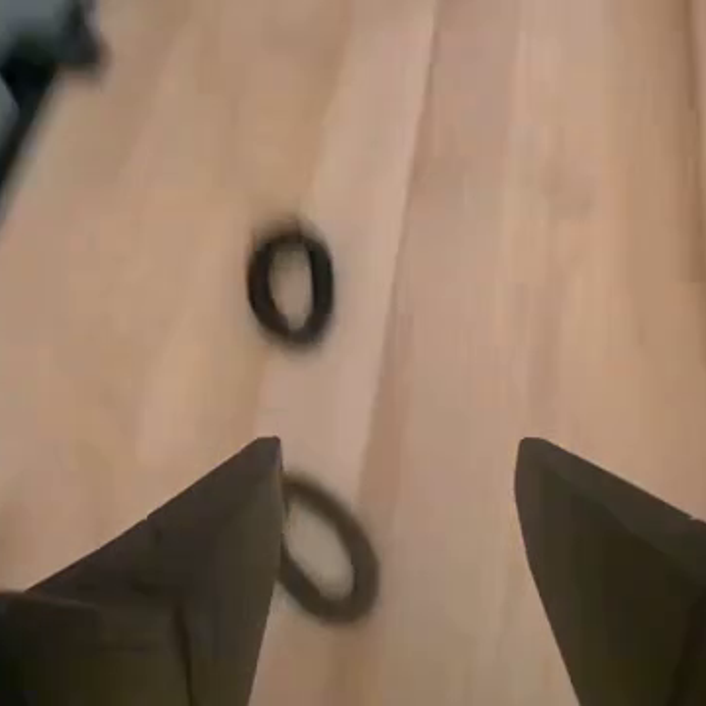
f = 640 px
Measured sideways from the fingers, the position of the black spring keychain at x=340, y=608 is 1.3 centimeters to the left.
For the fingertips to be even with the black spring keychain at x=340, y=608, the arm must advance 8.7 centimeters.
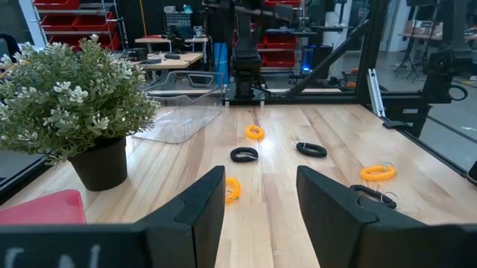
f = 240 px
Measured sideways from the fingers, the position of the black coil at x=242, y=150 is 0.7 centimeters to the left.
For the fingertips to be even with the pink bin at x=55, y=208, the arm must advance 13.1 centimeters.
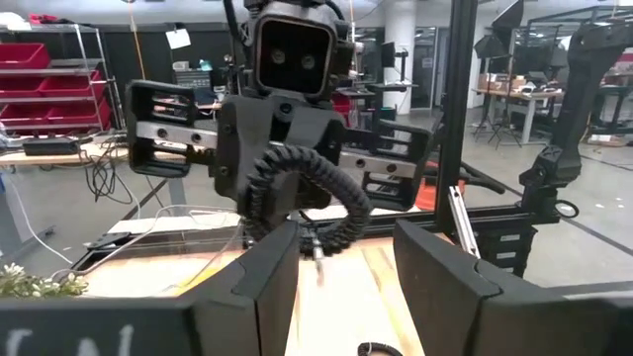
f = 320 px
Measured sideways from the fingers, the position of the black coil at x=287, y=158 is 2.3 centimeters to the left.
For the fingertips to be even with the black coil at x=287, y=158, the arm must advance 3.0 centimeters.
